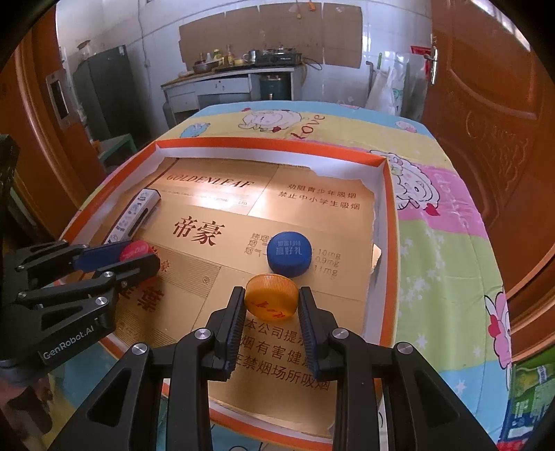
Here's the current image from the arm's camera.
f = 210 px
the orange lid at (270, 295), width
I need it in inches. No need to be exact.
1 in
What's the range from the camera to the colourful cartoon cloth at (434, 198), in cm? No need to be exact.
19 cm
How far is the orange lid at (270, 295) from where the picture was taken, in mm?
105 mm
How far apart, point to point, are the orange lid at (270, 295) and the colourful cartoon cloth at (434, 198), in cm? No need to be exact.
22 cm
